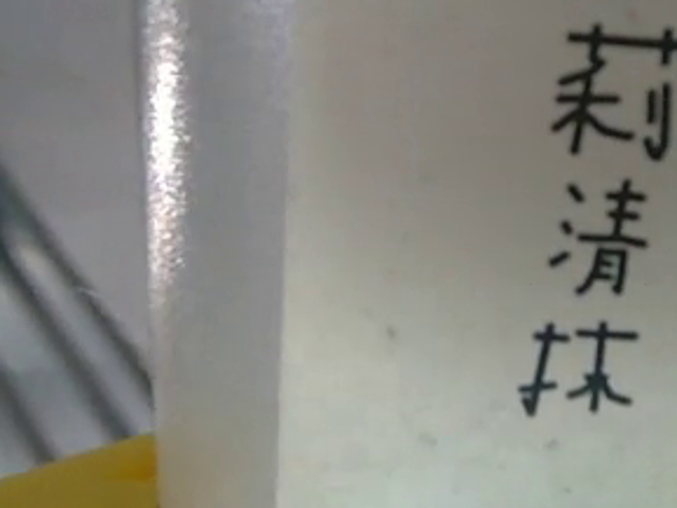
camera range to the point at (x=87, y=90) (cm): 37.2
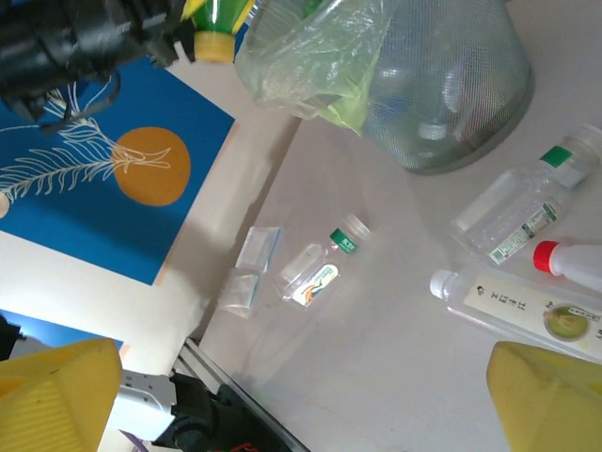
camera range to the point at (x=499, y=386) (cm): 9.0
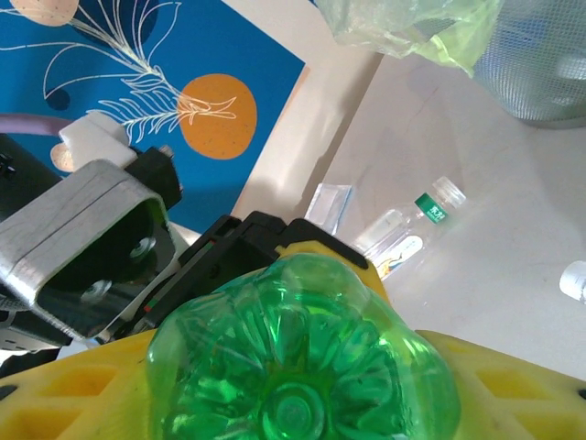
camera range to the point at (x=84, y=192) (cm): 9.8
